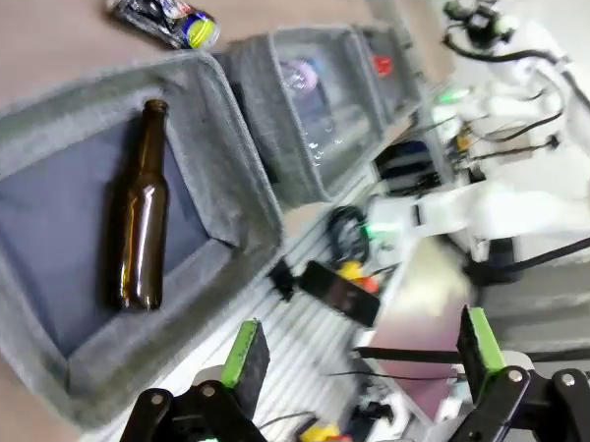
Is the spot at pixel (583,395) located more distant from the camera compared to the spot at (164,7)?
Answer: Nope
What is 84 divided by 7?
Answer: It's 12.
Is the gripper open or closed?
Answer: It's open.
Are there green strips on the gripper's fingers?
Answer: Yes, there are.
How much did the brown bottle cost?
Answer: I can't tell the bottle's price from the photo.
